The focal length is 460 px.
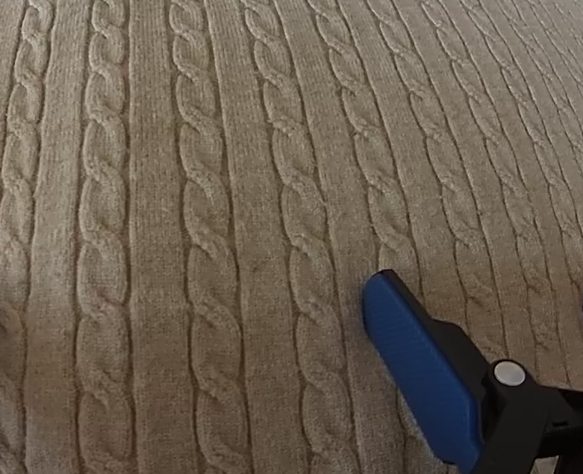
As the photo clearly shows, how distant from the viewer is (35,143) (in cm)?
11.0

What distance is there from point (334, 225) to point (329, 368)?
0.121ft

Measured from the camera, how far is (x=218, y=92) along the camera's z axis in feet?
0.42

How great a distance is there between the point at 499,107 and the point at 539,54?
0.187 ft

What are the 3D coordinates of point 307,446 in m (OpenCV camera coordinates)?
(0.006, 0.049, 0.101)

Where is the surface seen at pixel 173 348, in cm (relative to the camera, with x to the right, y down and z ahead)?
(-2.6, 2.6, 10.2)

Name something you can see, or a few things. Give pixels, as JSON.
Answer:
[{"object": "beige cable-knit sweater", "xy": [176, 83]}]

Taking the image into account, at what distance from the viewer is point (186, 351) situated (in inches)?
4.02

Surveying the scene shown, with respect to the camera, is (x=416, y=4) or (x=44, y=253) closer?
(x=44, y=253)

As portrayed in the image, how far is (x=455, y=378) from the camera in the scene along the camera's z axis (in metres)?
0.08

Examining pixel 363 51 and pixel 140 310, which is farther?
pixel 363 51

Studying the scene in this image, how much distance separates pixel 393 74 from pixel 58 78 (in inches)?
4.39

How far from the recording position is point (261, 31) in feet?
0.47

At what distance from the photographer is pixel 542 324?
0.13 meters

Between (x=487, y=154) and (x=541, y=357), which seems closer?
(x=541, y=357)

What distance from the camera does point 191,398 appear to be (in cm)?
9.8

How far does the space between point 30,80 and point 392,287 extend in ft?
0.39

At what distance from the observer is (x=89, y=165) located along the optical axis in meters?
0.11
